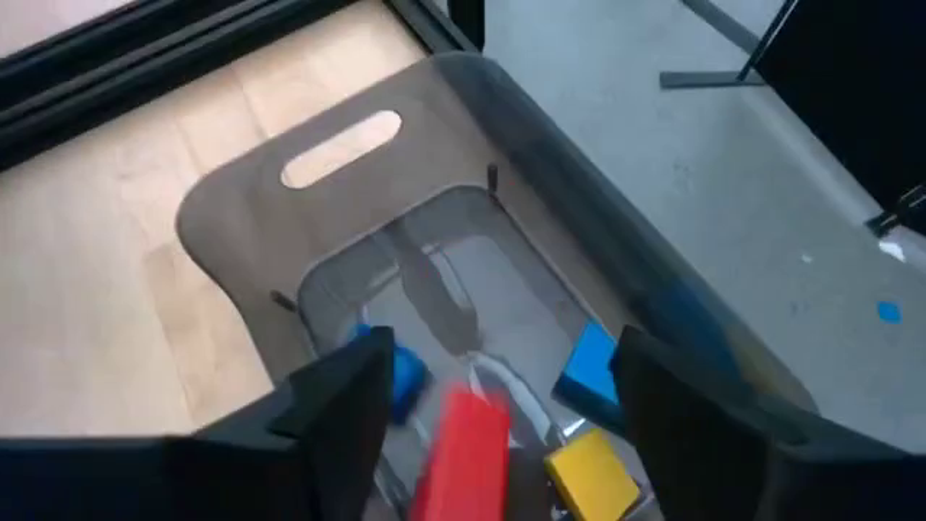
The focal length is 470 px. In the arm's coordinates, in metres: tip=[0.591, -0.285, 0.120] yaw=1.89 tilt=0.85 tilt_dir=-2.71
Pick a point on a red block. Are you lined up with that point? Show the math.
Red block: at (460, 446)
Spot straight below the gripper: (521, 419)
Offset right in the image ≈ -0.023 m
Offset up in the image ≈ -0.015 m
Image right, in the arm's axes = (cos(yaw), sin(yaw)) = (cos(1.89), sin(1.89)) = (-0.314, 0.949)
Image up, in the arm's axes = (-sin(yaw), cos(yaw)) = (-0.949, -0.314)
Move = offset right × image right + offset up × image up = -0.023 × (-0.314, 0.949) + (-0.015) × (-0.949, -0.314) = (0.021, -0.017) m
Target = tip + move = (0.591, -0.285) + (0.021, -0.017) = (0.612, -0.302) m
Distance to move = √(0.021² + (-0.017)²) = 0.027 m
Lined up (within 0.02 m)? 0.027 ≥ 0.02, so no
